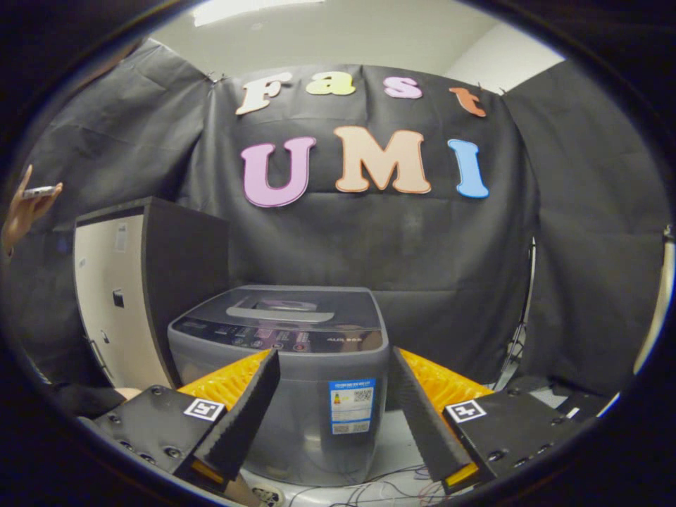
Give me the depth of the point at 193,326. 12.4 in
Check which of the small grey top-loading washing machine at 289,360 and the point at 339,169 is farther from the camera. the point at 339,169
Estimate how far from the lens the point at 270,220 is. 30.5 in
